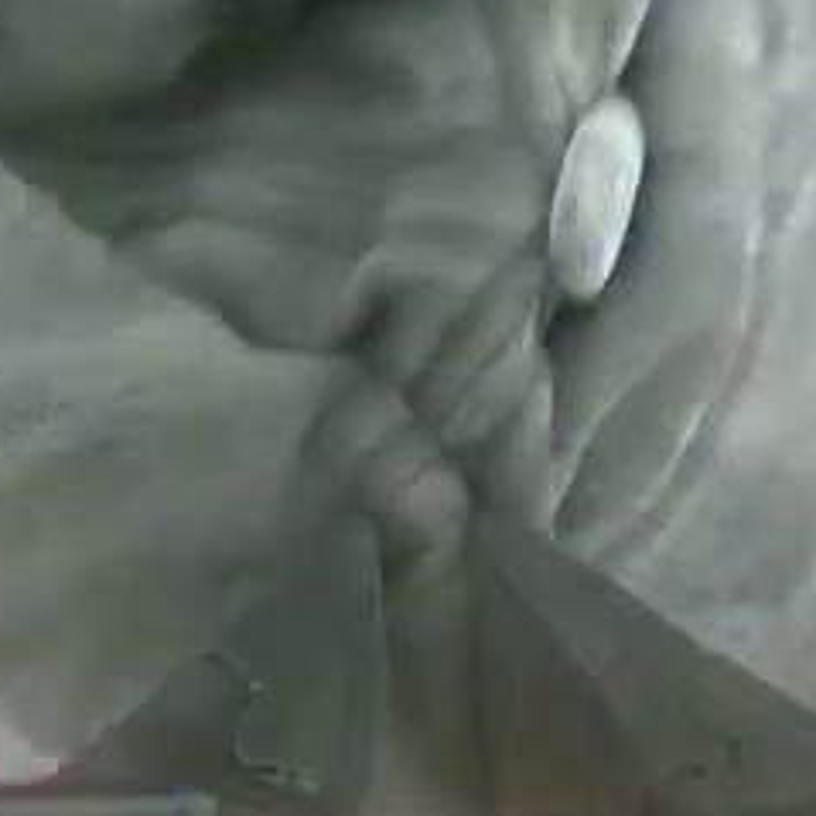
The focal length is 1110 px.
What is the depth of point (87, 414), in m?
0.098
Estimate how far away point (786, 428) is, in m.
0.115
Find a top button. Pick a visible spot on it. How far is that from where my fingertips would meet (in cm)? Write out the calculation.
Where the fingertips would meet: pixel (436, 554), depth ≈ 10.9 cm
Top button: pixel (595, 192), depth ≈ 11.1 cm
Ahead = object depth - fingertip depth = 11.1 - 10.9 = 0.2 cm
Right of the fingertips ≈ 1.6 cm
Down from the fingertips ≈ -3.6 cm
Total distance = √(ahead² + right² + down²) = √(0.2² + 1.6² + (-3.6)²) = 3.9 cm
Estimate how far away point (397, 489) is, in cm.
10.2
